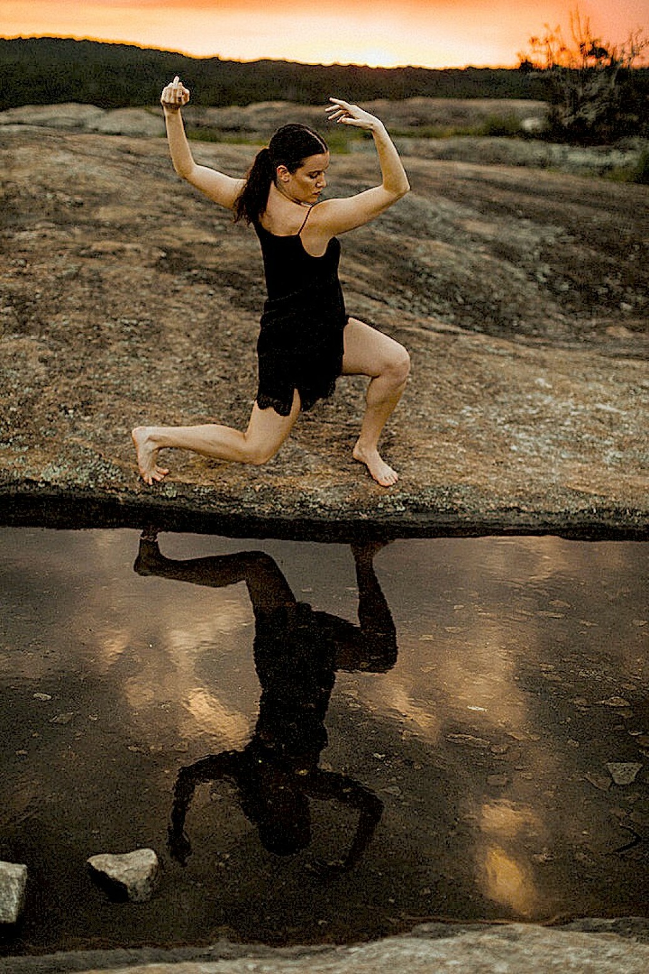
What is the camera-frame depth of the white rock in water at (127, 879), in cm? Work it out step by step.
Edges: (87, 865), (159, 865)
Actual size across the line of sight ≈ 15.9 cm
Size in the image = 159 - 87 = 72 px
Focal length ≈ 970 px
Depth = focal length · actual size / size in the image = 970 · 15.9 / 72 = 214.2 cm
